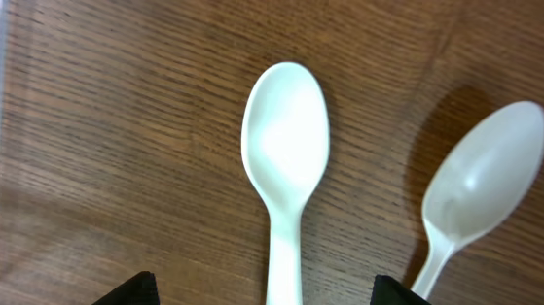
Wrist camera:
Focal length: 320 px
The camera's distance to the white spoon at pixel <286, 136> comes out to 5 inches.
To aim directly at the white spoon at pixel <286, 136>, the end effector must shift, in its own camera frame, up.
